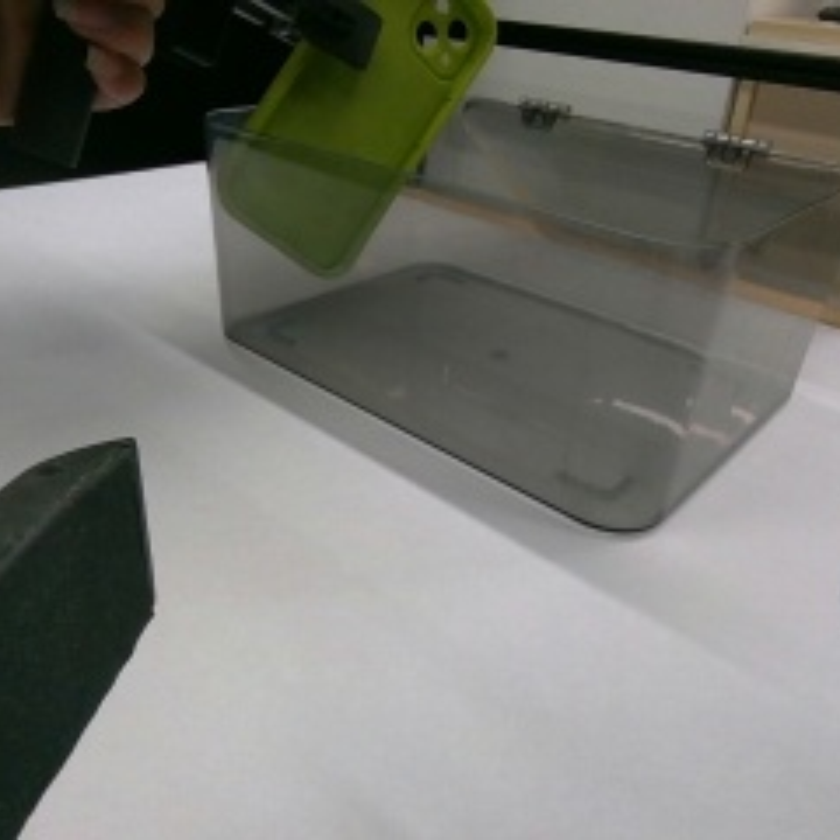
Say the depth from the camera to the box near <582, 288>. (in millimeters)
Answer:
About 221 millimeters
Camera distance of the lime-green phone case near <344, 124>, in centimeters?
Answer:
About 34.6 centimeters
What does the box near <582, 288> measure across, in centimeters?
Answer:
About 24.9 centimeters
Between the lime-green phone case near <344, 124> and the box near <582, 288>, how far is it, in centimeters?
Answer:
About 17.9 centimeters
